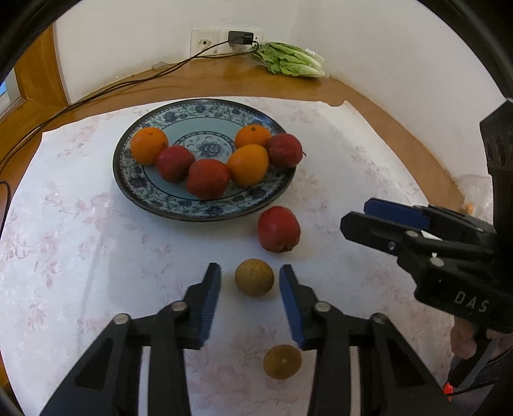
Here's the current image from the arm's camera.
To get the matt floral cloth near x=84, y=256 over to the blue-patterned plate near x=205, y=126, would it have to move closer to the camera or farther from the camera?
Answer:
Farther.
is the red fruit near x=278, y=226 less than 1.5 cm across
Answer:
No.
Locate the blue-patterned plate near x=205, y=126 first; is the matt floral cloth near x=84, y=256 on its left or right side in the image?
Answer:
Left.
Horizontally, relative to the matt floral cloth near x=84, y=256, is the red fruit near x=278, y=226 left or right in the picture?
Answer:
Right.
